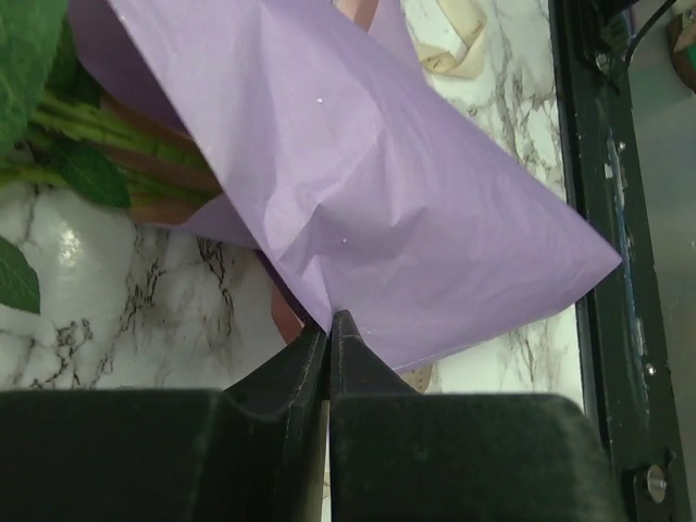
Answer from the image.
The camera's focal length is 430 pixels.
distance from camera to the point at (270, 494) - 5.5 cm.
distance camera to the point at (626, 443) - 36.2 cm.
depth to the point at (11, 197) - 15.8 cm.
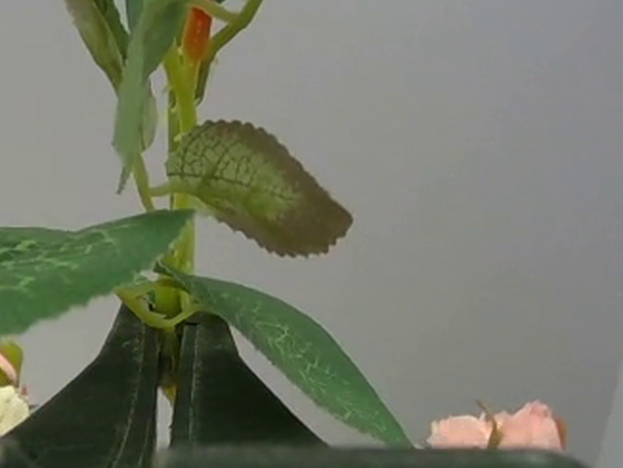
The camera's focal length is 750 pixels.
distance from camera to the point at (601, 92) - 61.7 cm.
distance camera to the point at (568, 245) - 66.4 cm.
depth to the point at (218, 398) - 9.2 cm.
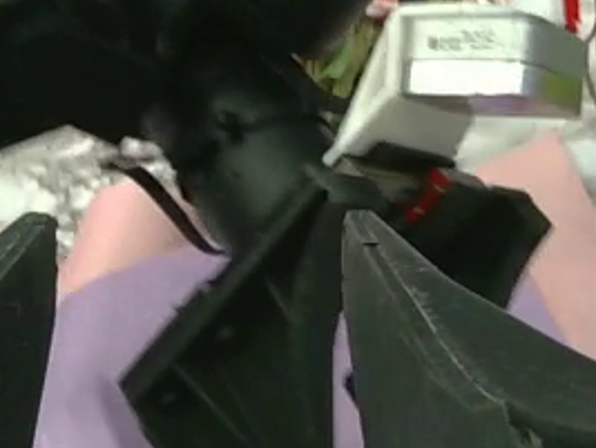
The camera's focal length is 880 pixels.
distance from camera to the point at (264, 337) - 25.4 cm.
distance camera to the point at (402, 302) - 10.5 cm.
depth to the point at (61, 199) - 76.2 cm.
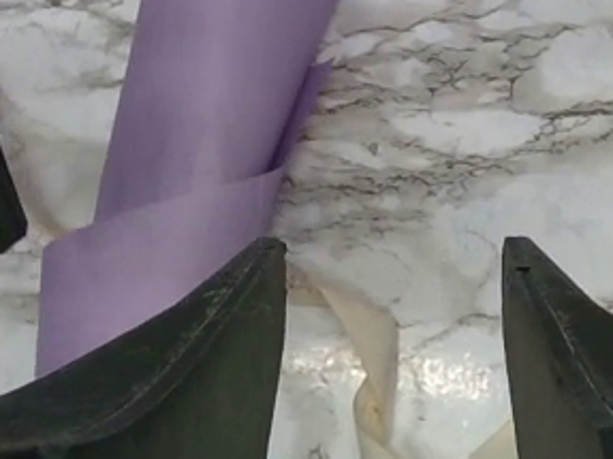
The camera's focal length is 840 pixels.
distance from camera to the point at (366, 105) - 43.7 cm.
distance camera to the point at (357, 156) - 42.9 cm.
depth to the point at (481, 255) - 39.0 cm.
